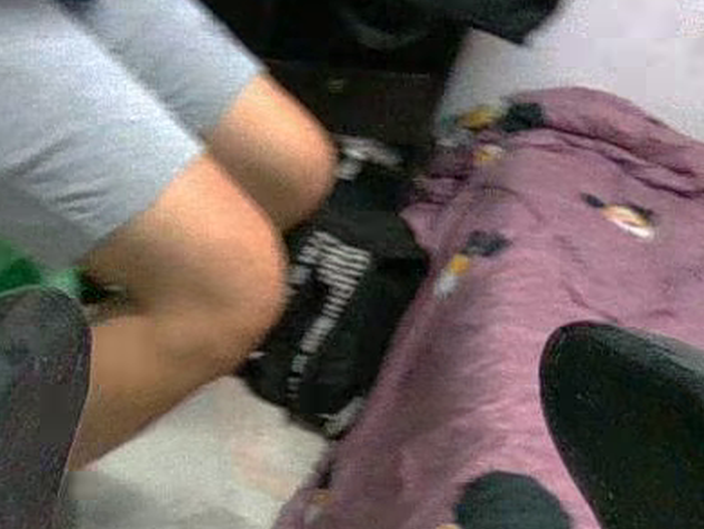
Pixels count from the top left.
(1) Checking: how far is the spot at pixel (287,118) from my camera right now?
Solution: Approximately 76.1cm
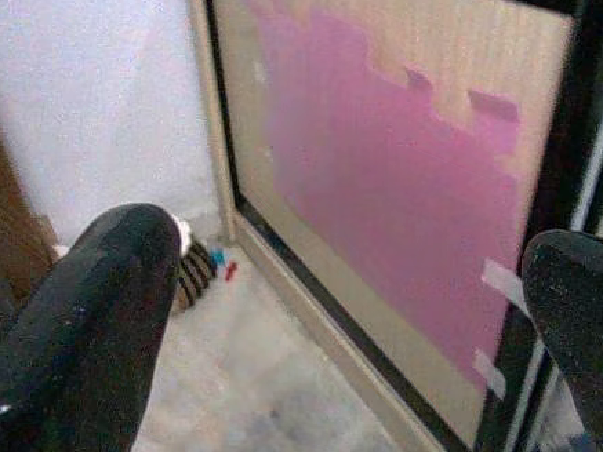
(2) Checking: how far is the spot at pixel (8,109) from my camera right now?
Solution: Approximately 102.4cm
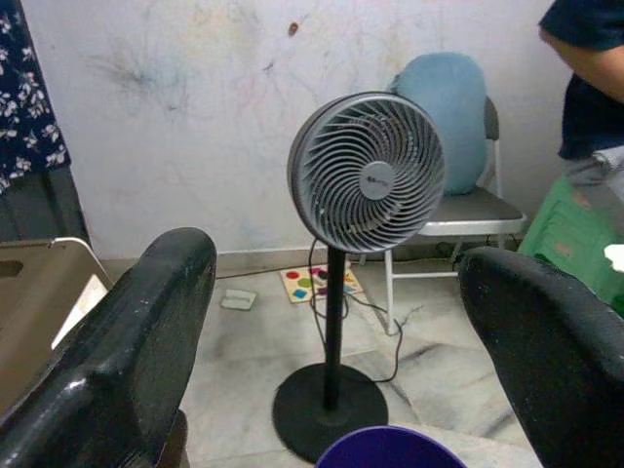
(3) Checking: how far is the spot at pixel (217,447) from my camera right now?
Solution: Approximately 91.3cm
